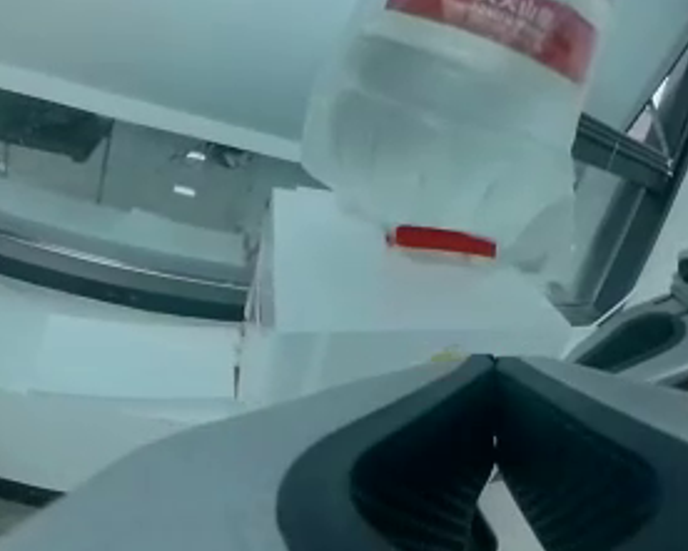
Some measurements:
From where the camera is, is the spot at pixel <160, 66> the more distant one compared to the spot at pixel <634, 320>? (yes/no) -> yes
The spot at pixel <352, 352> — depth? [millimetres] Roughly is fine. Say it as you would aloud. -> two hundred ninety-seven millimetres
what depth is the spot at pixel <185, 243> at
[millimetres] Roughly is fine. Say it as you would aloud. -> one thousand sixty-one millimetres
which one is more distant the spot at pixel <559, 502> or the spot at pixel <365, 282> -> the spot at pixel <365, 282>
